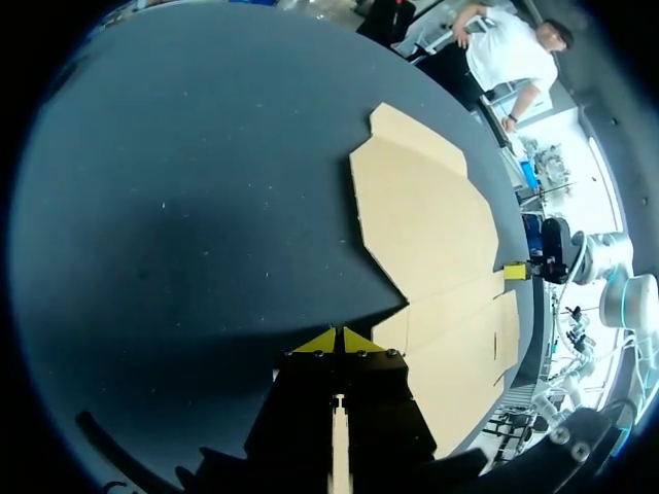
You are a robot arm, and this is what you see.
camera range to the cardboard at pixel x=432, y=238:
7 inches
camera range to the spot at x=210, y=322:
3 inches
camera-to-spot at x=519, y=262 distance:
11 inches
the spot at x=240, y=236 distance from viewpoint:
4 inches
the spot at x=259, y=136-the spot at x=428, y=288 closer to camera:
the spot at x=259, y=136
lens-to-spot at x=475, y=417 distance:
8 inches
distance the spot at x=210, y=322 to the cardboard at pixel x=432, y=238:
7 inches
